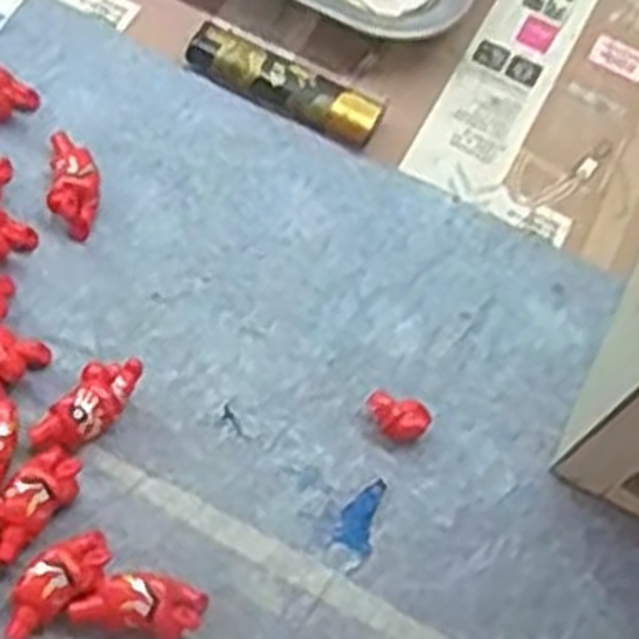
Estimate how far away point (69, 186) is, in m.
0.41
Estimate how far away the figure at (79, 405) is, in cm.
37.8
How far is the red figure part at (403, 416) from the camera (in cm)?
38.3
